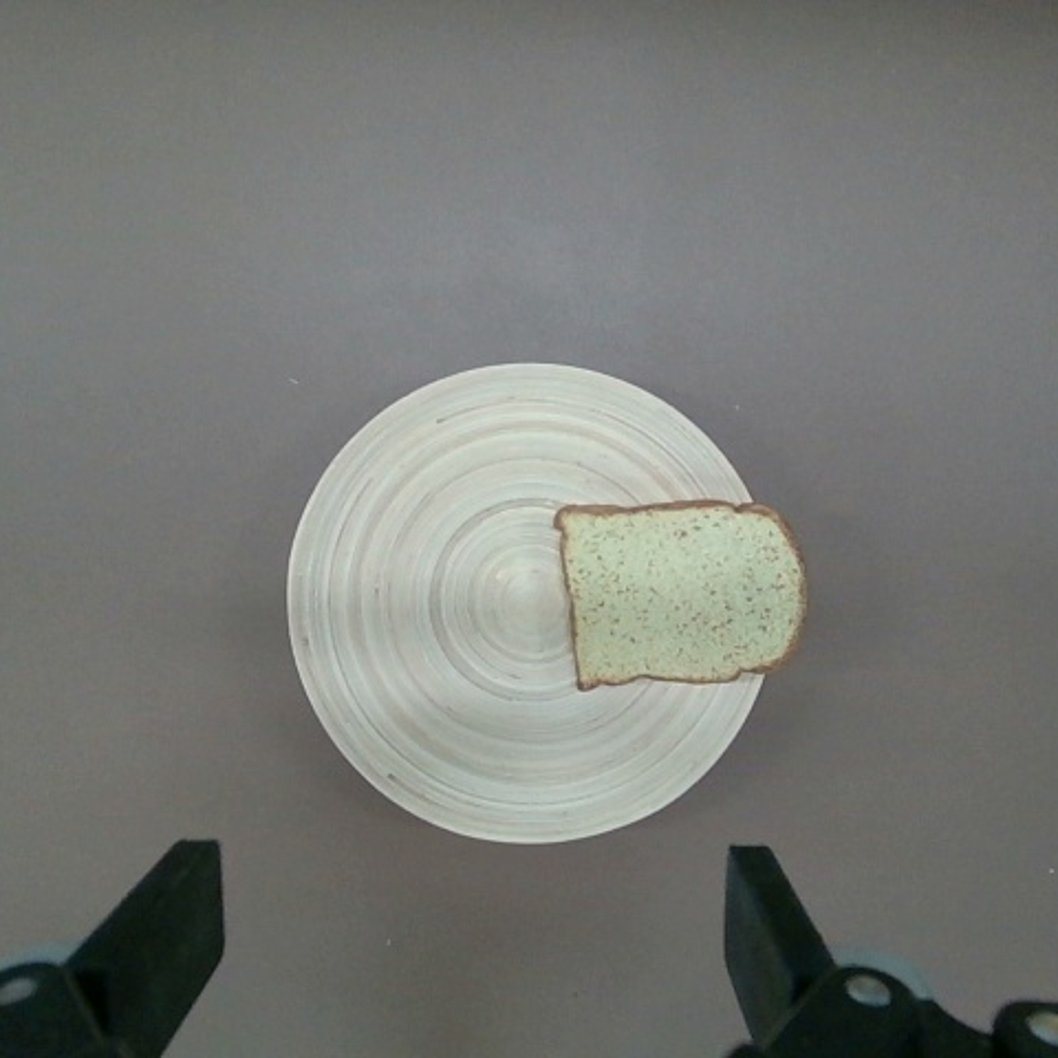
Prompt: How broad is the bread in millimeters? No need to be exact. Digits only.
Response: 139

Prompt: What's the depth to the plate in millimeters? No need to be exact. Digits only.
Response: 552

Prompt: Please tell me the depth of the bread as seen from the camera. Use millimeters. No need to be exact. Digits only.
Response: 509

